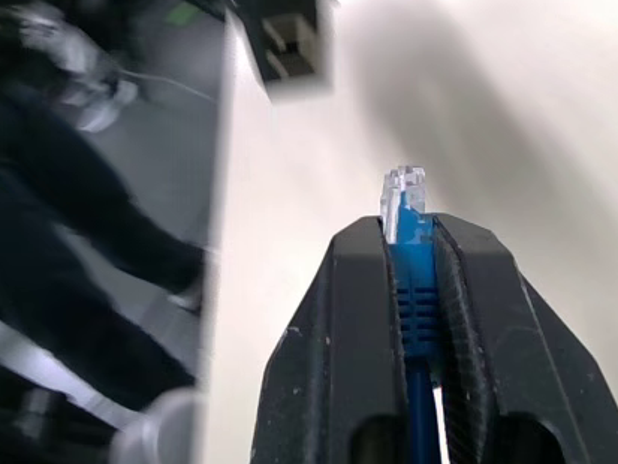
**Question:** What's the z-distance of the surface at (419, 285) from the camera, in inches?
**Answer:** 3.3in

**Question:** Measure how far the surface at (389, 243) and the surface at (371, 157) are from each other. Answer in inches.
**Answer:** 7.0in

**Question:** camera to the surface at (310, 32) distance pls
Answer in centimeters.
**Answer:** 15.5cm

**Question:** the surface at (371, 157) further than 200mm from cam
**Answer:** yes

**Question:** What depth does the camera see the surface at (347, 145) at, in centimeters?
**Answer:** 27.7cm

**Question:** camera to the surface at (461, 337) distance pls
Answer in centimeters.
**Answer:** 6.9cm

